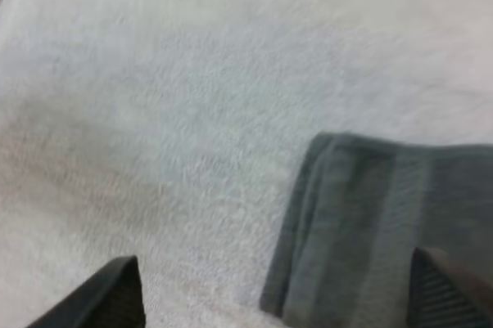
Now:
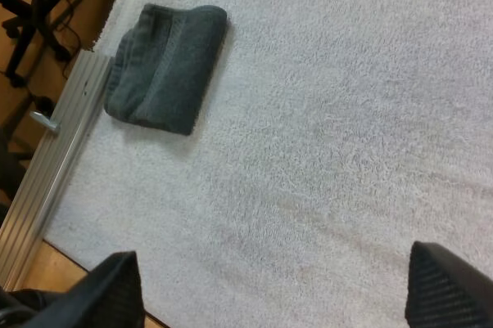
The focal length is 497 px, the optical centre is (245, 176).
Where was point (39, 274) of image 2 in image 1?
out of view
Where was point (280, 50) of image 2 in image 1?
[174, 87]
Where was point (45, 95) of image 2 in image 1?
out of view
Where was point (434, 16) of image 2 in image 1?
[332, 73]
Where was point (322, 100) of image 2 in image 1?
[216, 148]
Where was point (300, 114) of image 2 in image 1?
[193, 160]
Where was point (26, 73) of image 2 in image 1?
out of view
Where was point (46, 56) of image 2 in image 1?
out of view
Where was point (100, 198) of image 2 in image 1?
out of view
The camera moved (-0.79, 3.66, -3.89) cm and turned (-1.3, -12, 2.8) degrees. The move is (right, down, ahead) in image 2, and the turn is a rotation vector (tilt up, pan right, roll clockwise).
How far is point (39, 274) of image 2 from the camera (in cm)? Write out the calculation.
In image 1: out of view, so can't triangulate
Depth ≈ 64.4 cm
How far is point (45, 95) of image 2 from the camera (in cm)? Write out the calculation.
In image 1: out of view, so can't triangulate
Depth ≈ 219.3 cm
